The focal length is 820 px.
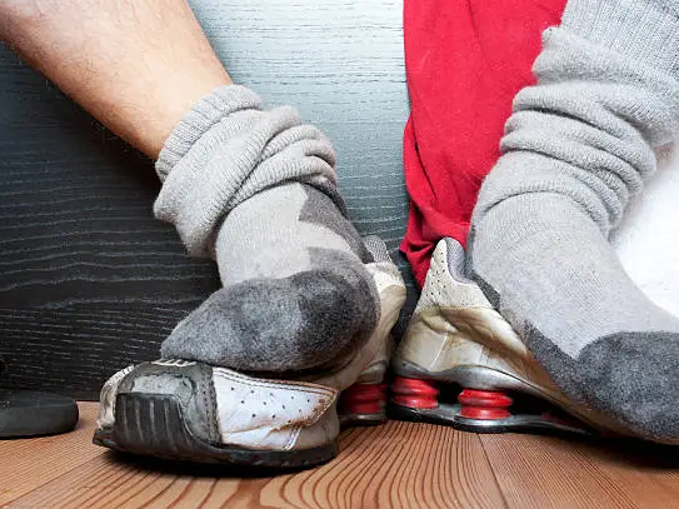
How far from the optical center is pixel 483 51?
828 mm

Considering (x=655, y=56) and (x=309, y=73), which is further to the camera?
(x=309, y=73)

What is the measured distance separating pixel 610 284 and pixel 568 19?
24 cm

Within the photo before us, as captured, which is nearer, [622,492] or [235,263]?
[622,492]

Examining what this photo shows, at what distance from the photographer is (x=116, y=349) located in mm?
899

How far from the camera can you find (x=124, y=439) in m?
0.47

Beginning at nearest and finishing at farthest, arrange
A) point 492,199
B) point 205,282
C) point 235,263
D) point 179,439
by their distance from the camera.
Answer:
1. point 179,439
2. point 235,263
3. point 492,199
4. point 205,282

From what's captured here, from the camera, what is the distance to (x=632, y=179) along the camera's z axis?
0.67 metres

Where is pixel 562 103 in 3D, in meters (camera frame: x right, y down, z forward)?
(0.18, -0.12, 0.66)

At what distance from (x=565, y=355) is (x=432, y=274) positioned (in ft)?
0.67

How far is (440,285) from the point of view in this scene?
2.37 ft

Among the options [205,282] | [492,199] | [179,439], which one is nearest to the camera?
[179,439]

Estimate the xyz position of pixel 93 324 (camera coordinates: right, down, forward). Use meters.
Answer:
(-0.27, 0.08, 0.91)

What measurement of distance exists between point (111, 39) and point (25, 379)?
1.44 feet

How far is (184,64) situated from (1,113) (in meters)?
0.36

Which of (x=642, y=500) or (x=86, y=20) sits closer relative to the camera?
(x=642, y=500)

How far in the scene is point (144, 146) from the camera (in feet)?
2.25

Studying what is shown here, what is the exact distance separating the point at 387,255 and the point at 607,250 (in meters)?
0.19

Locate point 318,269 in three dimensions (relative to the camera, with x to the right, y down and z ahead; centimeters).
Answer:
(-1, 1, 52)

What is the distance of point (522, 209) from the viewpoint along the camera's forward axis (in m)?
0.66

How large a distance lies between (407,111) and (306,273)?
0.44m

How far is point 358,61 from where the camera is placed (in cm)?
90

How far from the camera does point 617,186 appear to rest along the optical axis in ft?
2.20
